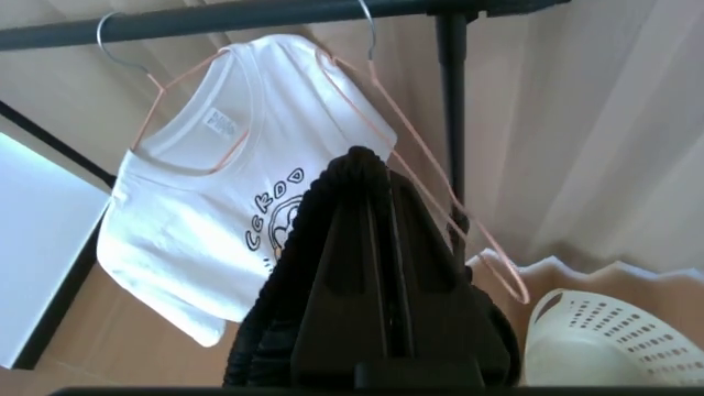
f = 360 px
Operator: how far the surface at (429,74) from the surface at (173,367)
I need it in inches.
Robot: approx. 56.0 inches
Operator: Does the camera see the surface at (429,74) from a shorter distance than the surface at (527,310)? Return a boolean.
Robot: true
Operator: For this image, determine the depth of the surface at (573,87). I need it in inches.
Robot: approx. 23.6 inches
